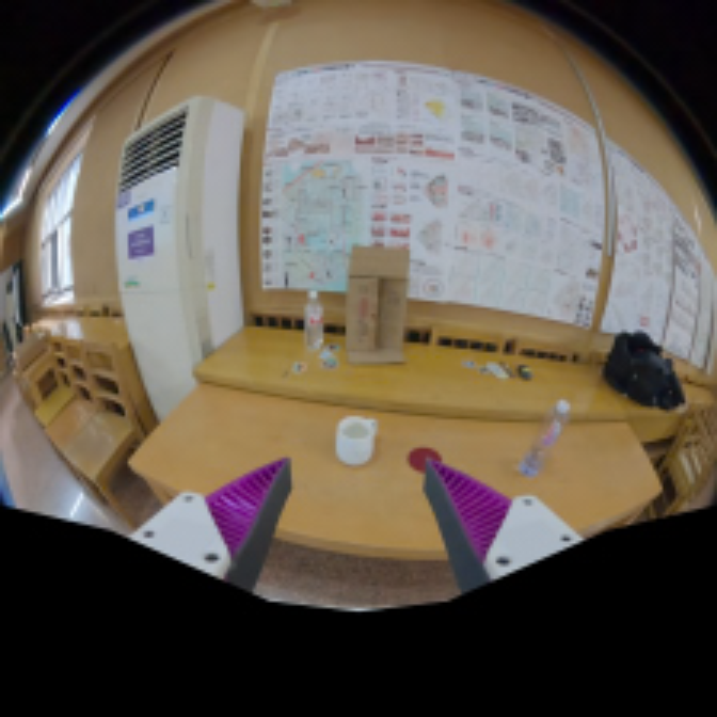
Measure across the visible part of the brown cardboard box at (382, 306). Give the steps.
Real size ≈ 22.1 cm
Edge pixels: (346, 304), (404, 308)
Size in pixels = √((404 − 346)² + (308 − 304)²) = 58 px
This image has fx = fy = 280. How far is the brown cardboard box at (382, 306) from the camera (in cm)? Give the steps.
Distance from the camera = focal length × real size ÷ size in pixels = 280 × 22.1 ÷ 58 = 106.7 cm
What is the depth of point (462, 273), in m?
1.088
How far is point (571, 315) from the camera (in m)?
1.069
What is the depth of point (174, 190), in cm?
68.1
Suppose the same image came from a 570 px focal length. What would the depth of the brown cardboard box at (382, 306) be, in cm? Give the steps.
Distance from the camera = focal length × real size ÷ size in pixels = 570 × 22.1 ÷ 58 = 217.2 cm
